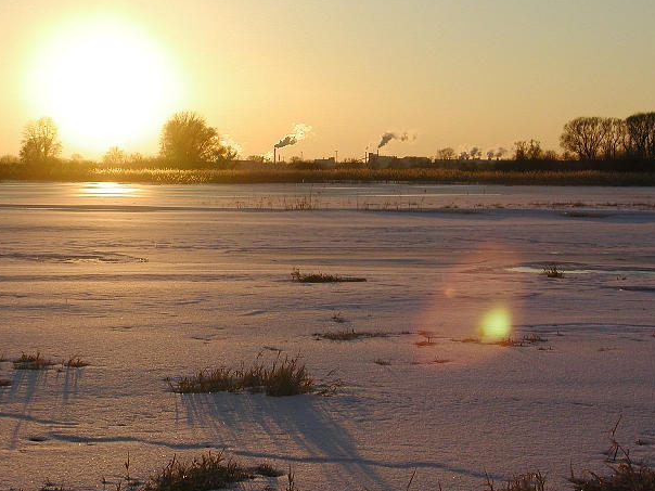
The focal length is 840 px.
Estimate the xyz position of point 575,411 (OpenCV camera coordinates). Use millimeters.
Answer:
(1723, 1154, 5856)

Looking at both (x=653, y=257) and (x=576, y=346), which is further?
(x=653, y=257)

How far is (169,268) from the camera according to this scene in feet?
47.2

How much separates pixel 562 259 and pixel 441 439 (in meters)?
12.3

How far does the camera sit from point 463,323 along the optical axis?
9.37 meters

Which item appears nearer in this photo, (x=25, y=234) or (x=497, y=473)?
(x=497, y=473)

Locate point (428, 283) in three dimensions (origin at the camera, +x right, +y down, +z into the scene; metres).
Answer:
(1.56, 0.58, 12.90)

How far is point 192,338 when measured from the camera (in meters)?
8.23

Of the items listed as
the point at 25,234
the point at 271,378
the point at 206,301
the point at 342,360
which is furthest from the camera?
the point at 25,234

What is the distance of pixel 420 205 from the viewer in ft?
117

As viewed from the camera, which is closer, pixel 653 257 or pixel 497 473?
pixel 497 473

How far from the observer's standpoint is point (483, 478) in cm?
456

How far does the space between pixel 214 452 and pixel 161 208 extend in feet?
95.2

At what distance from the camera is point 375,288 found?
12053 millimetres

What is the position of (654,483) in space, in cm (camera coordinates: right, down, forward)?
(173, 126, 445)

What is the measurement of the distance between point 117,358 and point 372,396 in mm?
2430

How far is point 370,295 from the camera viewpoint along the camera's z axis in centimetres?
1140

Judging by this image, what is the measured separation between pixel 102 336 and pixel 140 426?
3040 millimetres

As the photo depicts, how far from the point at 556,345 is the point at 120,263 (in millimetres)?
9227

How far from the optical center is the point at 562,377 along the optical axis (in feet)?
22.3

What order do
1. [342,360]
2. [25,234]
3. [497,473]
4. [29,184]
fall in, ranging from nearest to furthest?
[497,473], [342,360], [25,234], [29,184]

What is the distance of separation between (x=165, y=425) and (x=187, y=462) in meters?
0.81

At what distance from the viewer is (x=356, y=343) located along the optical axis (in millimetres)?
8141
